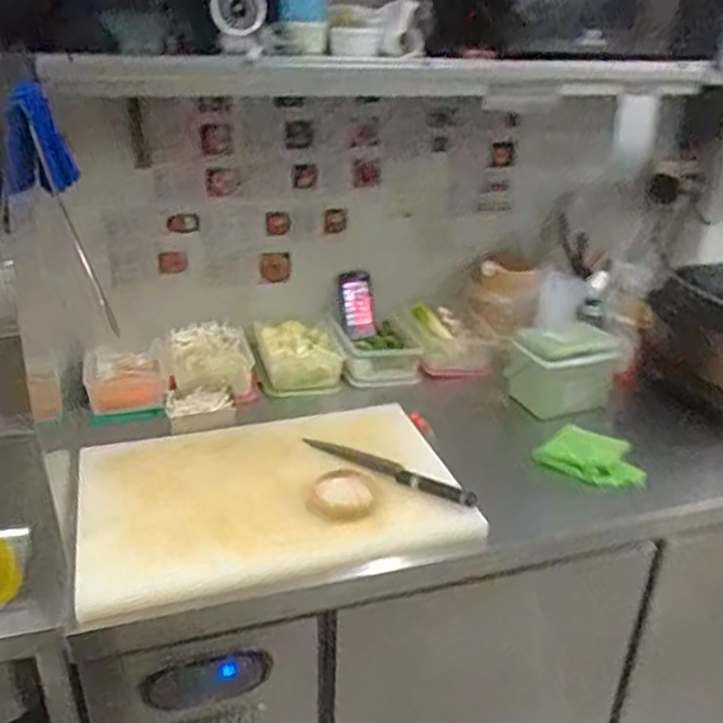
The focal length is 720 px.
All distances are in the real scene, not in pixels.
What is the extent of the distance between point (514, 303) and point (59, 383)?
0.985m

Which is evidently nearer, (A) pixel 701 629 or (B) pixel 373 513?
(B) pixel 373 513

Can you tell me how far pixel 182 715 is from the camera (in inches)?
39.90

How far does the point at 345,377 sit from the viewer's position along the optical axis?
1.473 m

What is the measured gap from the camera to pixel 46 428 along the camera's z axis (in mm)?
1434

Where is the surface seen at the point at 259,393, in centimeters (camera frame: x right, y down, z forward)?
(-19.8, 6.3, 139.5)

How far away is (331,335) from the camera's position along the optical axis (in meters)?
1.603

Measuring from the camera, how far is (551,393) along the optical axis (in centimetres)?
141.3

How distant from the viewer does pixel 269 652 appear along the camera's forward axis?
1020 mm

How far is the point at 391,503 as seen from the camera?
1118 mm

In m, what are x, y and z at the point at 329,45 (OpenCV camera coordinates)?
(-0.057, -0.553, 1.264)

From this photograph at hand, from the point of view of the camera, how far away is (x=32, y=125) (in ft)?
3.240

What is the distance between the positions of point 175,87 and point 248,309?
1.722 feet

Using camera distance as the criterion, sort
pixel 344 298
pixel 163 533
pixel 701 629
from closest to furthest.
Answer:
pixel 163 533
pixel 344 298
pixel 701 629

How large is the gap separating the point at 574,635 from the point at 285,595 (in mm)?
595

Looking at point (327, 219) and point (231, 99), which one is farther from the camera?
point (327, 219)

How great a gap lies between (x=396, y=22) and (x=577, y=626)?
110.4cm

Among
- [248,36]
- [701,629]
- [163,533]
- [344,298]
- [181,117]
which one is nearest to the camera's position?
[163,533]

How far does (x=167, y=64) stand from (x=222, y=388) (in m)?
0.566

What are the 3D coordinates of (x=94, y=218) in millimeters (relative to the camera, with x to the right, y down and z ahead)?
(-524, -282, 1422)

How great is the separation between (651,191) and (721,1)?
1.344 ft

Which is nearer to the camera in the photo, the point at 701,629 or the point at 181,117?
the point at 181,117

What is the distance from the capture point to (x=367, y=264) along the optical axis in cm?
162.5
